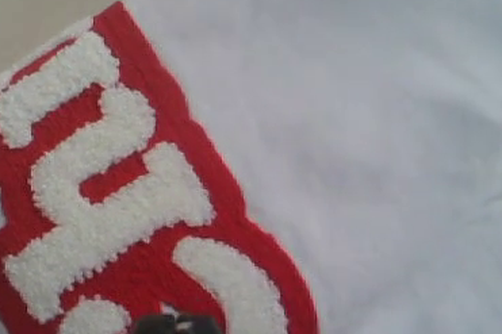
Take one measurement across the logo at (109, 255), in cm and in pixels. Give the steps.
True span ≈ 8.7 cm
Edges: (4, 324), (233, 175)
Span in the image = sqrt((233 - 4)^2 + (324 - 175)^2) = 273 px
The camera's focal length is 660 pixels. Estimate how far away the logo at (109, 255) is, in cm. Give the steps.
Depth = focal length * true span / span in the image = 660 * 8.7 / 273 = 21.0 cm
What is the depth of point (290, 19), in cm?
22.2
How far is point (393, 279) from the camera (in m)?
0.202
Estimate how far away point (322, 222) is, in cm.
20.6
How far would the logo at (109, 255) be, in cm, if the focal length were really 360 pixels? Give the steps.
Depth = focal length * true span / span in the image = 360 * 8.7 / 273 = 11.5 cm
